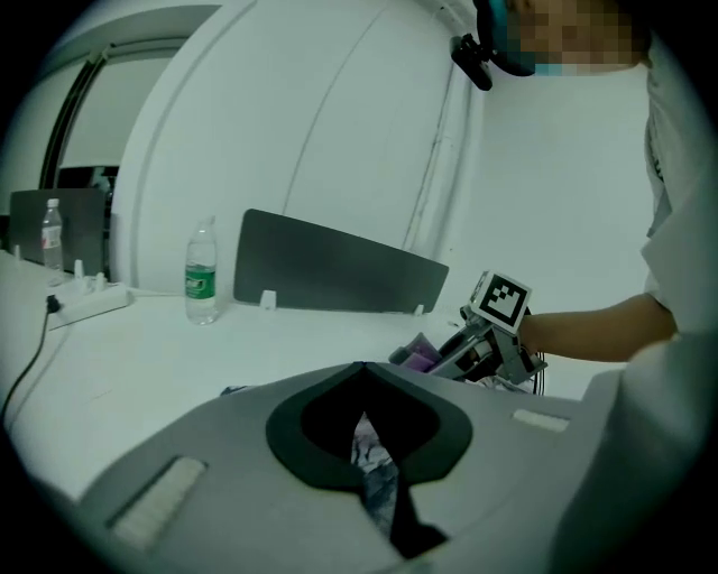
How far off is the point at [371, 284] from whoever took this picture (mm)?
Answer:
I'd estimate 565 mm.
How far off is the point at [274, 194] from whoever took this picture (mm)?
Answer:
I'd estimate 440 mm.
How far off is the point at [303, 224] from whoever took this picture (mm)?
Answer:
I'd estimate 400 mm.
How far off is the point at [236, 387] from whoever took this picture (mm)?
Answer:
I'd estimate 192 mm.
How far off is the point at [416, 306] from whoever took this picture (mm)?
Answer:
I'd estimate 721 mm.
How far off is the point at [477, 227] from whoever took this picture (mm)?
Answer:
I'd estimate 813 mm.
